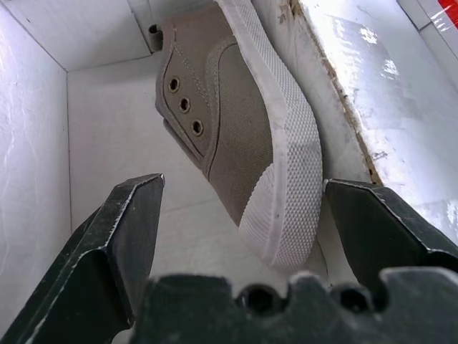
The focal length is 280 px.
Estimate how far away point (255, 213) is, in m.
0.103
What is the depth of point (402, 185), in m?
0.095
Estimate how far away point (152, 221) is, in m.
0.088
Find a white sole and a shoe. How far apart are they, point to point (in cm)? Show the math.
White sole: pixel (279, 222), depth ≈ 9.1 cm
Shoe: pixel (231, 103), depth ≈ 11.6 cm
Offset in the image plane ≈ 4.7 cm
Depth offset = 11.6 - 9.1 = 2.5 cm
Total distance = √(offset in the image plane² + depth offset²) = √(4.7² + 2.5²) = 5.3 cm
